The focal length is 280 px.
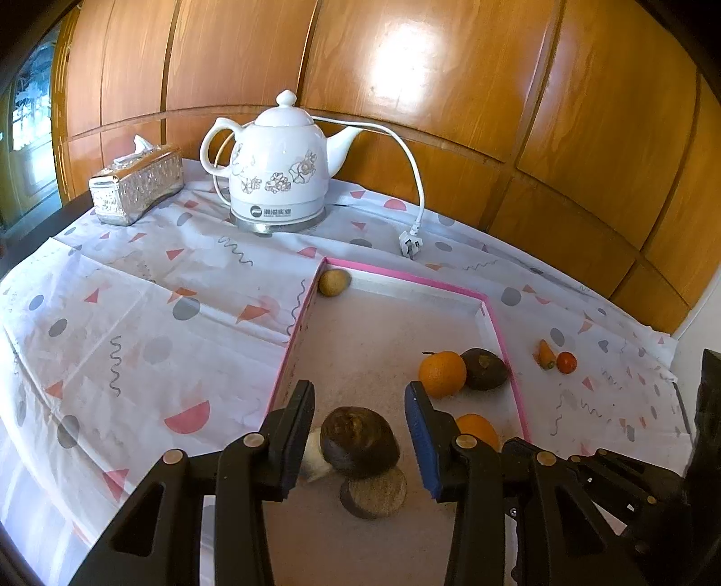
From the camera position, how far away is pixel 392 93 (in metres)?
0.344

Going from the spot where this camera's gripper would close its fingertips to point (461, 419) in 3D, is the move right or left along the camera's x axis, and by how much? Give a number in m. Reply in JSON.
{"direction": "right", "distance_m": 0.072}

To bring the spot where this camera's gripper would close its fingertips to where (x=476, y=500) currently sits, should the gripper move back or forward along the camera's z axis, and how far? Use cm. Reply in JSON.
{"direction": "back", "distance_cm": 7.6}

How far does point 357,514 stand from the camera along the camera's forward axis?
0.129 m

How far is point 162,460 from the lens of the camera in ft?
0.199

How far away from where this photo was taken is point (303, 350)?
0.226m

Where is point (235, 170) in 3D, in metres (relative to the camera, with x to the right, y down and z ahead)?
(-0.163, -0.191, 0.307)

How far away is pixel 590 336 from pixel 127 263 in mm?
702

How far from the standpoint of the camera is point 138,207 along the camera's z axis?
1.098 ft

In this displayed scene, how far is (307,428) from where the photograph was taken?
0.328 ft

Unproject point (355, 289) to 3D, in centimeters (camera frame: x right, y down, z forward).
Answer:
(-0.3, -2.6, 29.5)

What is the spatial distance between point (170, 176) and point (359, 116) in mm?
365

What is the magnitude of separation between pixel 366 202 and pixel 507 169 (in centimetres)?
25.8

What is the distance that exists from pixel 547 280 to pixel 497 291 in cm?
22.0

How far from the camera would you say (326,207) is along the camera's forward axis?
444 mm

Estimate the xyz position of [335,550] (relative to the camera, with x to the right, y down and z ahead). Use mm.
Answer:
(-14, 141, 120)

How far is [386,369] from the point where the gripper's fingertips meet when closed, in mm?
102

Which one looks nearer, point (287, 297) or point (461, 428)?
point (461, 428)

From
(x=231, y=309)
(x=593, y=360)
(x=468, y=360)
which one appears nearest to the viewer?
(x=468, y=360)

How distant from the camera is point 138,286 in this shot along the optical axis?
0.239 meters

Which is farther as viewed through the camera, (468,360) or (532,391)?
(532,391)

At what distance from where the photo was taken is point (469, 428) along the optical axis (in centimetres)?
16.4

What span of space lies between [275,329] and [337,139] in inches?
10.77

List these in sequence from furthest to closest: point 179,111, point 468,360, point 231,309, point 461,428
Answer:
point 179,111 → point 231,309 → point 468,360 → point 461,428

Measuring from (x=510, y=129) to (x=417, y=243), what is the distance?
0.269 meters

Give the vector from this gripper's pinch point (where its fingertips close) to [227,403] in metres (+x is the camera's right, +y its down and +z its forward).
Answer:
(-0.096, 0.031, 0.051)

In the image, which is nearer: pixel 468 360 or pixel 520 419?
pixel 520 419
